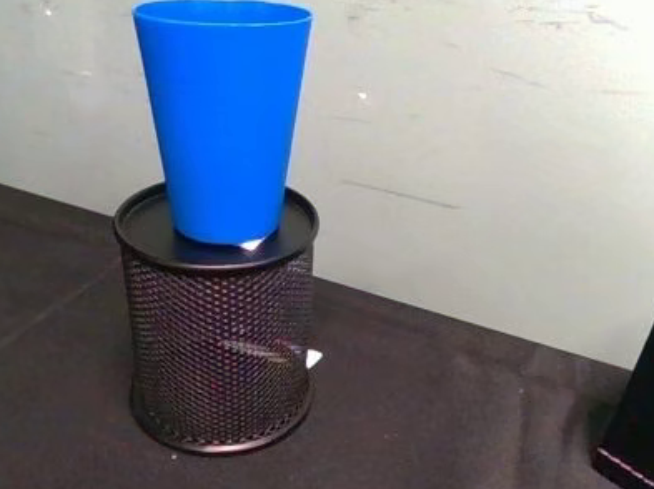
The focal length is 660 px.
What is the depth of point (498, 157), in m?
0.59
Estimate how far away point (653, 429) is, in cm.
26.3
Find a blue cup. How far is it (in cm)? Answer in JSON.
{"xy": [222, 59], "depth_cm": 20.8}
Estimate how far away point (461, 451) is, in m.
0.30
